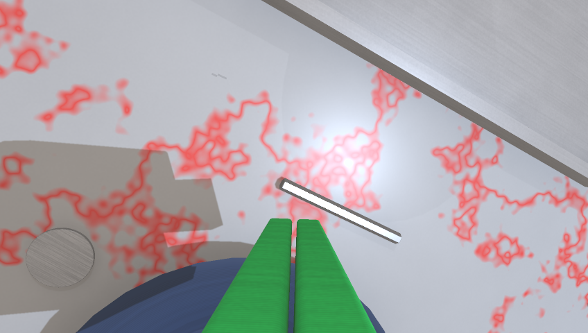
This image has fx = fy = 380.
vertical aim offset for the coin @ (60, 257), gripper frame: Down by 35 millimetres
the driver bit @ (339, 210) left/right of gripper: Right
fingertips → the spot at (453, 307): 132 millimetres
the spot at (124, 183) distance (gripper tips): 80 millimetres
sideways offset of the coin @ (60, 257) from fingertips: Left by 82 millimetres
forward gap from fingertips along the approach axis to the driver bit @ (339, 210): 61 millimetres
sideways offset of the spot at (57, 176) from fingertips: Left by 82 millimetres
